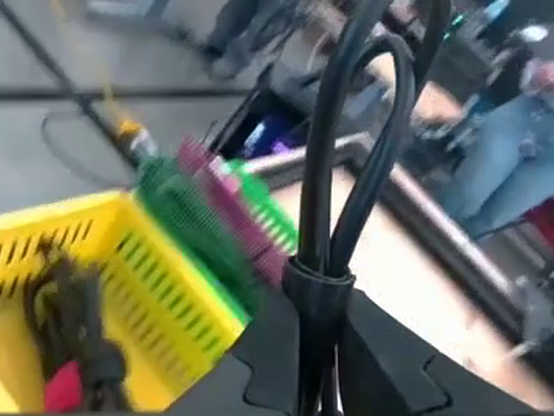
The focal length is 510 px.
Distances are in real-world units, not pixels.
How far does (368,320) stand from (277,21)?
1988 millimetres

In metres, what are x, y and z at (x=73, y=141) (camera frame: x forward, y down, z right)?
(1.684, -0.222, -0.679)

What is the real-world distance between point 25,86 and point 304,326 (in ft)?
6.243

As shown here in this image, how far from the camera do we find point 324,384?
9.2cm

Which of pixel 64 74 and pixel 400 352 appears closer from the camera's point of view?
pixel 400 352

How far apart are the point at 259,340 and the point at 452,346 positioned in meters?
0.479

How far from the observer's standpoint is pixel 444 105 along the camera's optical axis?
1958mm

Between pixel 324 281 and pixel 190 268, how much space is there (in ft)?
0.542

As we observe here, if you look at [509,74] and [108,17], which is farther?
[509,74]

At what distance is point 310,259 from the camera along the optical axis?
0.317 feet

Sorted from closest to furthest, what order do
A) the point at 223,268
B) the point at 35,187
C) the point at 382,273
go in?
the point at 223,268 < the point at 382,273 < the point at 35,187

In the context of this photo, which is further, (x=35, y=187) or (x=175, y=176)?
(x=35, y=187)

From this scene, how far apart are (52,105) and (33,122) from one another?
0.478 feet

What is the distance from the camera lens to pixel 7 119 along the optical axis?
61.38 inches

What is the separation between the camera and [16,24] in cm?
195.4

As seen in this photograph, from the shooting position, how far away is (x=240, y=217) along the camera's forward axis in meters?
0.290

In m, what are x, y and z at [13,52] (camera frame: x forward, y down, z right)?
(1.820, -0.560, -0.951)

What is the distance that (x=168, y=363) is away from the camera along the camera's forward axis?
0.830ft

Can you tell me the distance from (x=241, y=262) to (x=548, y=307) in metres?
0.589

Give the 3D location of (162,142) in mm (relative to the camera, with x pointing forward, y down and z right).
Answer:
(2010, -258, -455)

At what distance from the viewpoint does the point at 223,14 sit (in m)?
2.707

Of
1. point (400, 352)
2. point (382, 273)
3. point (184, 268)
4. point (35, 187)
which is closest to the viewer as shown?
point (400, 352)

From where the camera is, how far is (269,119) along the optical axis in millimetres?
1261
